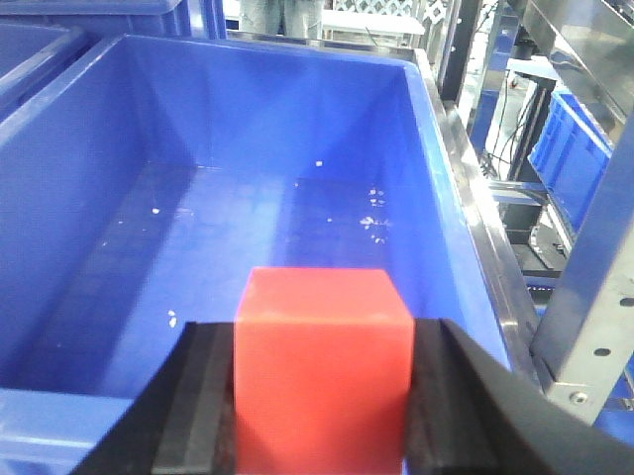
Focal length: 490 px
| the spot at column 110, row 284 to the spot at column 423, row 363 dist (cm) | 45 |
| camera range to the spot at column 425, row 361 (cm) | 10 |
| the spot at column 478, row 224 compared to the spot at column 584, row 289, nearer | spot at column 584, row 289 |
| straight-line distance the spot at column 68, row 273 to the spot at column 399, row 389 (cm) | 46 |
| estimated depth of the spot at column 399, row 389 (cm) | 9 |
